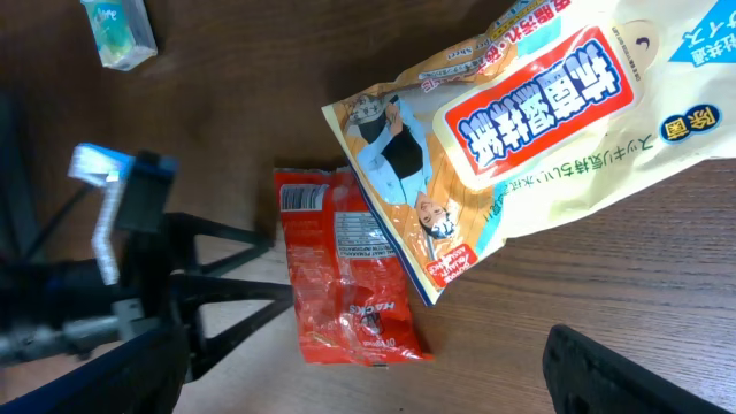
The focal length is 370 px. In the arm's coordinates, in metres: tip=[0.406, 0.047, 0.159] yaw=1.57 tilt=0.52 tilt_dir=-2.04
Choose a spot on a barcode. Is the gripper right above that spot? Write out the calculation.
Barcode: pixel (303, 196)
Going straight down, the gripper lands at: (464, 235)
Error right in the image ≈ -0.121 m
Error up in the image ≈ 0.006 m
Image right, in the arm's axes = (cos(yaw), sin(yaw)) = (cos(1.57), sin(1.57)) = (0.001, 1.000)
Image up, in the arm's axes = (-sin(yaw), cos(yaw)) = (-1.000, 0.001)
Move = error right × image right + error up × image up = -0.121 × (0.001, 1.000) + 0.006 × (-1.000, 0.001) = (-0.006, -0.121) m
Goal = tip + move = (0.406, 0.047) + (-0.006, -0.121) = (0.400, -0.074) m
Length of the move = √((-0.006)² + (-0.121)²) = 0.121 m
Lined up (within 0.02 m)? 0.121 ≥ 0.02, so no
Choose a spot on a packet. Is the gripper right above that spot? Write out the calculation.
Packet: pixel (346, 274)
Going straight down, the gripper lands at: (464, 235)
Error right in the image ≈ -0.084 m
Error up in the image ≈ -0.045 m
Image right, in the arm's axes = (cos(yaw), sin(yaw)) = (cos(1.57), sin(1.57)) = (0.001, 1.000)
Image up, in the arm's axes = (-sin(yaw), cos(yaw)) = (-1.000, 0.001)
Move = error right × image right + error up × image up = -0.084 × (0.001, 1.000) + (-0.045) × (-1.000, 0.001) = (0.045, -0.084) m
Goal = tip + move = (0.406, 0.047) + (0.045, -0.084) = (0.451, -0.037) m
Length of the move = √(0.045² + (-0.084)²) = 0.095 m
Lined up (within 0.02 m)? 0.095 ≥ 0.02, so no
